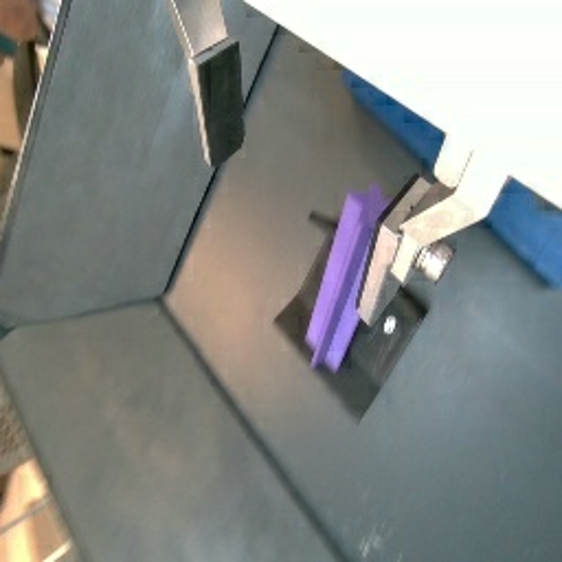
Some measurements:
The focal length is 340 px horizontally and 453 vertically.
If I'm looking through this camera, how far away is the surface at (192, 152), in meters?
Around 0.44 meters
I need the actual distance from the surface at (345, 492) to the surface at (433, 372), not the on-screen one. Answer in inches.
Around 6 inches
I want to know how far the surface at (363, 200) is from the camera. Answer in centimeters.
Around 26 centimeters
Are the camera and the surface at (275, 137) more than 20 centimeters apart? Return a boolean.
True
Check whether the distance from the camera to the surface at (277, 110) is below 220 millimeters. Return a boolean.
False
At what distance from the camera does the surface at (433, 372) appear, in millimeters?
Around 339 millimeters
